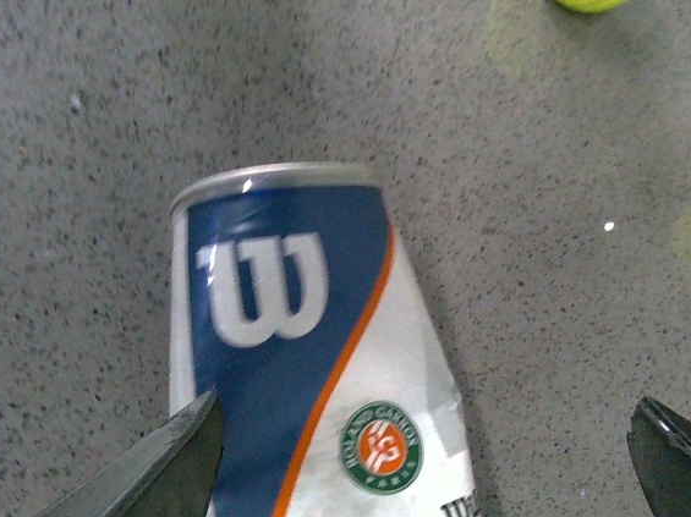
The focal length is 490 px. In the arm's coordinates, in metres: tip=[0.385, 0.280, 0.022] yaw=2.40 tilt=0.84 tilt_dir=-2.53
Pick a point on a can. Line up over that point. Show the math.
Can: pixel (294, 366)
Going straight down, the gripper lands at: (364, 419)
Gap right in the picture: about -0.023 m
Gap up in the picture: about 0.014 m
Picture right, in the arm's axes = (cos(yaw), sin(yaw)) = (cos(2.40), sin(2.40)) = (-0.737, 0.675)
Picture up, in the arm's axes = (-sin(yaw), cos(yaw)) = (-0.675, -0.737)
Move = gap right * picture right + gap up * picture up = -0.023 * (-0.737, 0.675) + 0.014 * (-0.675, -0.737) = (0.008, -0.026) m
Goal = tip + move = (0.385, 0.280) + (0.008, -0.026) = (0.393, 0.254) m
Length of the move = sqrt(0.008^2 + (-0.026)^2) = 0.027 m
Lined up already (within 0.02 m)? 0.027 >= 0.02, so no
